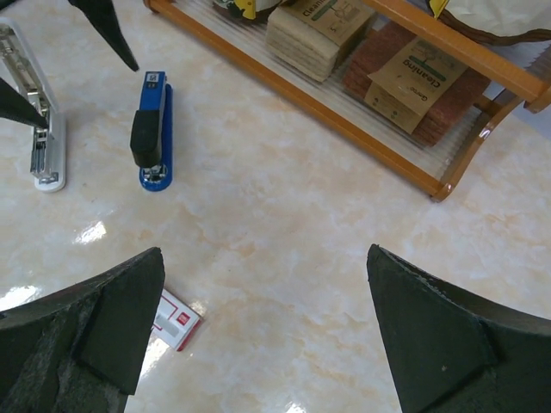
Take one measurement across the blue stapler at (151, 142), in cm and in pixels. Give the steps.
Actual size: about 14.8 cm
Opposite edges: (151, 71), (151, 190)
Size in the image = 190 - 71 = 119 px
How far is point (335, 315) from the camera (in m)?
0.359
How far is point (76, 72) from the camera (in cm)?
44.4
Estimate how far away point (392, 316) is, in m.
0.121
